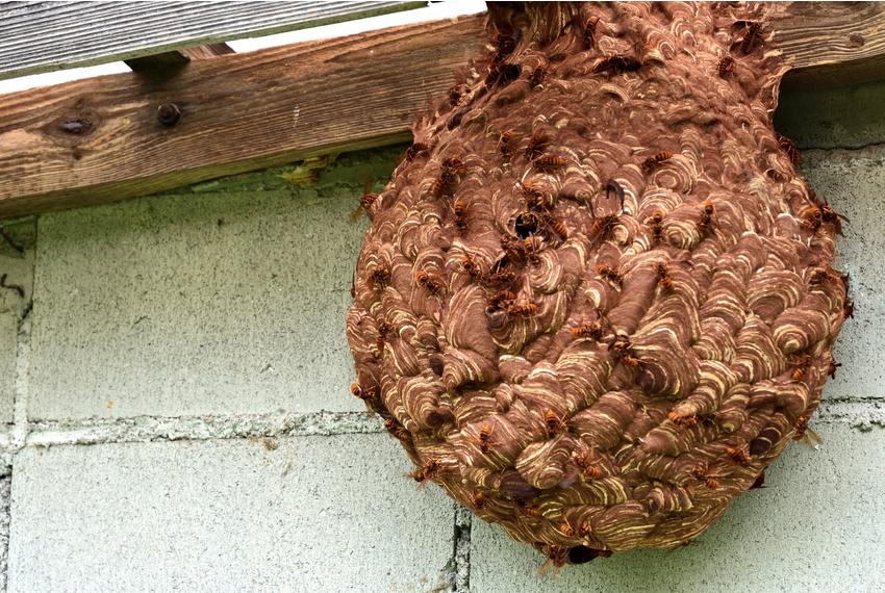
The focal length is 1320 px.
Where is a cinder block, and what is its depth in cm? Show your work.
Pixel: (227, 519)
Edge pixels: (11, 516), (452, 519)
Size in the image = sqrt((452 - 11)^2 + (519 - 516)^2) = 441 px
Physical size: about 39.0 cm
Depth = focal length * physical size / size in the image = 1320 * 39.0 / 441 = 116.7 cm
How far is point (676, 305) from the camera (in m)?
0.916
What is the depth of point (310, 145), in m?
1.126
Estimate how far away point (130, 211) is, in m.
1.273
